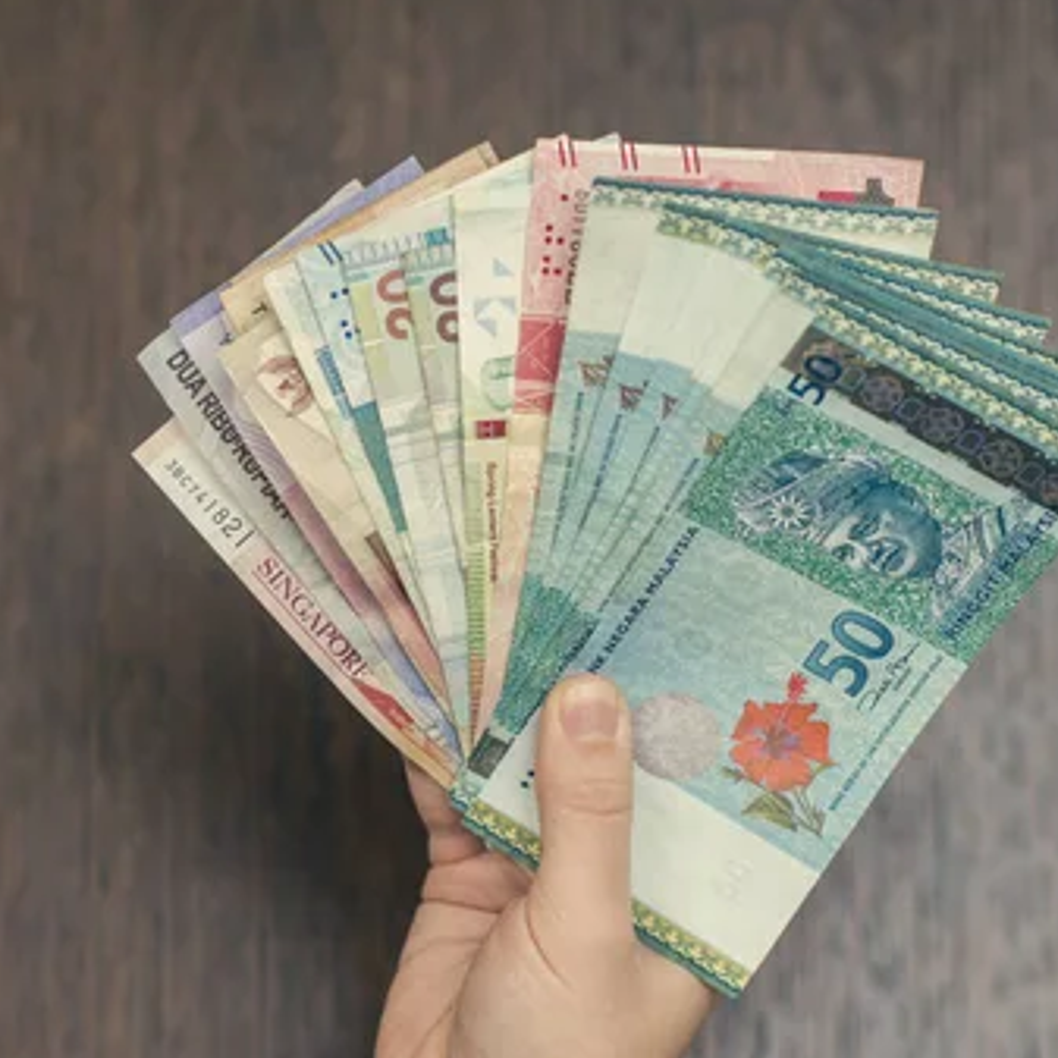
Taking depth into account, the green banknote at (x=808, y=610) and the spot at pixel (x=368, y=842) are 0.130 m apart.
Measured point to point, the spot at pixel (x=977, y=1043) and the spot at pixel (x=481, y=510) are 0.184 m apart.
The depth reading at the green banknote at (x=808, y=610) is 0.479 m.
